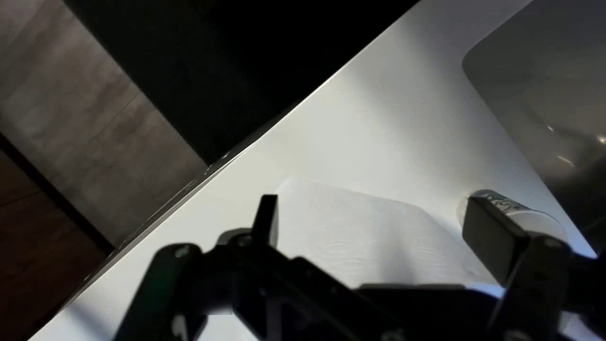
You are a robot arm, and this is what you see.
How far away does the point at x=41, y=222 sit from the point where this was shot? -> About 1.33 m.
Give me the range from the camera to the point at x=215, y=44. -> About 1.26 m.
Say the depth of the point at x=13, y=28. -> About 1.34 m.
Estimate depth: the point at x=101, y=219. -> About 1.54 m.
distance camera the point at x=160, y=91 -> About 1.35 m.
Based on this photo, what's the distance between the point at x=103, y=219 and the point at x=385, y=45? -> About 1.54 m.
